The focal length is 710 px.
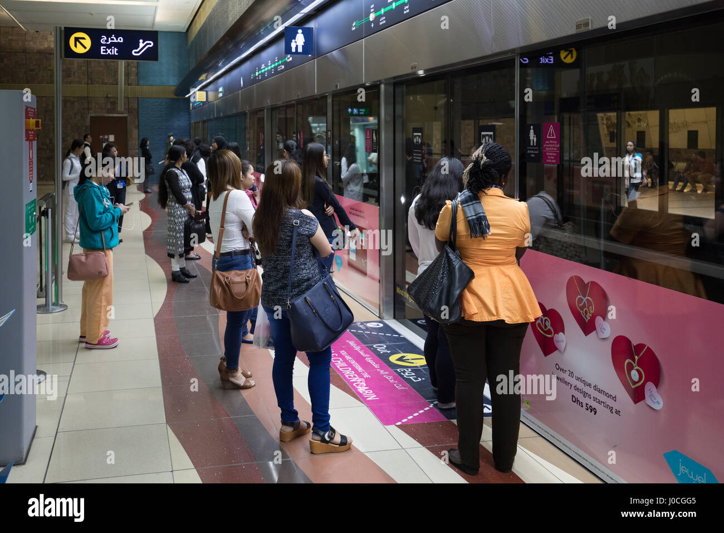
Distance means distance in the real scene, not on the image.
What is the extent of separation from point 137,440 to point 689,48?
10.4 ft

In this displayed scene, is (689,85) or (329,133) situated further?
(329,133)

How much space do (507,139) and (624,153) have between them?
1.18 meters

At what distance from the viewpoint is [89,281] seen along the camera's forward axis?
5355 mm

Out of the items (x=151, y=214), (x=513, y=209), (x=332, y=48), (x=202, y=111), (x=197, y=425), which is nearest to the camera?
(x=513, y=209)

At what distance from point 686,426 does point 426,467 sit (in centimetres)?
122

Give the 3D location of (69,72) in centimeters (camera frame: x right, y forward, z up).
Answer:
(-988, 2400, 656)

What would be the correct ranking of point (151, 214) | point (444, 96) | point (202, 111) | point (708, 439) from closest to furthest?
point (708, 439)
point (444, 96)
point (151, 214)
point (202, 111)

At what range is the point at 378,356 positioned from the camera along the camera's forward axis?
532 cm

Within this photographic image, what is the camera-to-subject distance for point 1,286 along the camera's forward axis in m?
3.40

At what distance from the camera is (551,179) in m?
3.76

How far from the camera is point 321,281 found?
3463mm

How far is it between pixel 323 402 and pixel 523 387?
1202mm

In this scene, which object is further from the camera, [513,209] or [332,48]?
[332,48]

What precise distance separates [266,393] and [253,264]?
83 cm

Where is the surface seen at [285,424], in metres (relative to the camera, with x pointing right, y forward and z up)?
(-0.40, 3.75, -0.83)

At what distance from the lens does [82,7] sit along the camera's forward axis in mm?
7891

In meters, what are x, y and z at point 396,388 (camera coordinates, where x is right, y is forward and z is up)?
(0.22, 4.59, -0.79)

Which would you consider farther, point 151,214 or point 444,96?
point 151,214

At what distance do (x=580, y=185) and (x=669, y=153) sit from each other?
26.3 inches

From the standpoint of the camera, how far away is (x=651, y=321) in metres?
2.95

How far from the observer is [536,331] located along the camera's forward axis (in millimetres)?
3924

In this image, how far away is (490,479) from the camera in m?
3.32
